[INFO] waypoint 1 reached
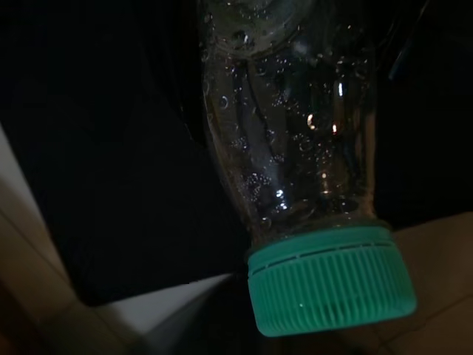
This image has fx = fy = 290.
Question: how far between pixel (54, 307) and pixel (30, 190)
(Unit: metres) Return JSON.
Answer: {"value_m": 0.390}

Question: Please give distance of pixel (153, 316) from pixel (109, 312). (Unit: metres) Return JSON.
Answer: {"value_m": 0.151}

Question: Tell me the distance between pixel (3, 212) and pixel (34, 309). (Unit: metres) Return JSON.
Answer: {"value_m": 0.328}

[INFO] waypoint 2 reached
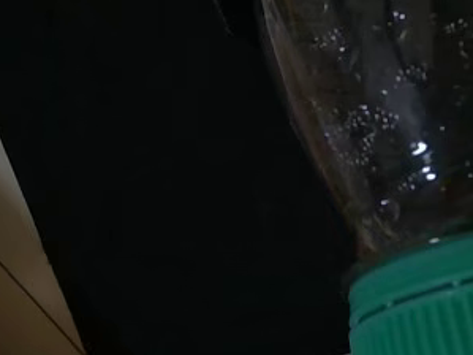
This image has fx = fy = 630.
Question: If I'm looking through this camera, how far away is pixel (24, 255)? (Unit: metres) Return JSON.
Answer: {"value_m": 0.877}

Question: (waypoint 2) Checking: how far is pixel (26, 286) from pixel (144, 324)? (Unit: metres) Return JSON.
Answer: {"value_m": 0.168}

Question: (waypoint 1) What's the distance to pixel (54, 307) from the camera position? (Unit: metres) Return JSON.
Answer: {"value_m": 0.941}

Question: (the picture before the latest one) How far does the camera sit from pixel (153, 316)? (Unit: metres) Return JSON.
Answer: {"value_m": 0.891}

